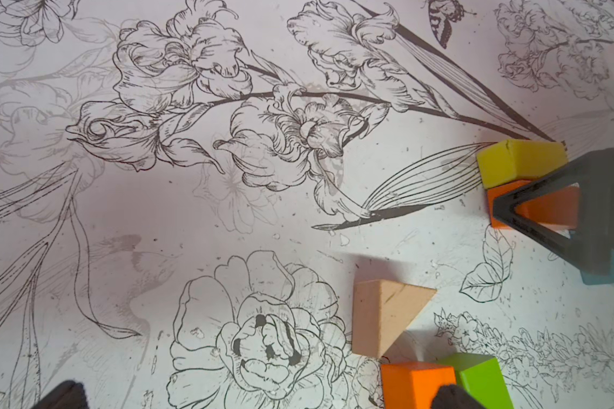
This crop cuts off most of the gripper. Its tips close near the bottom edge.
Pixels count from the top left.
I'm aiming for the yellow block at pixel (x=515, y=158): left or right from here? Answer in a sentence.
The lateral correction needed for the yellow block at pixel (x=515, y=158) is to the right.
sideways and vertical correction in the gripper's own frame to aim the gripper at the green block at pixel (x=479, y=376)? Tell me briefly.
Move the gripper 12.6cm to the right and 9.4cm down.
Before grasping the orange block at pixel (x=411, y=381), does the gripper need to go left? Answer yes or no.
No
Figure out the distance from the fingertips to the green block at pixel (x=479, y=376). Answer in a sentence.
The gap from the gripper tips to the green block at pixel (x=479, y=376) is around 17.7cm.
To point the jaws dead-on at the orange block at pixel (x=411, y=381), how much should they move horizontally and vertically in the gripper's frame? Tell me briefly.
It's 8.2cm to the right and 8.7cm down.
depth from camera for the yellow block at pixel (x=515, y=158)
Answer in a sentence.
Along the camera's viewing axis, the yellow block at pixel (x=515, y=158) is 27.0cm out.
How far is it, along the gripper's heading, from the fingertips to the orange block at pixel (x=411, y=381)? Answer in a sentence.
The forward offset of the orange block at pixel (x=411, y=381) from the gripper's fingertips along the approach axis is 7.4cm.
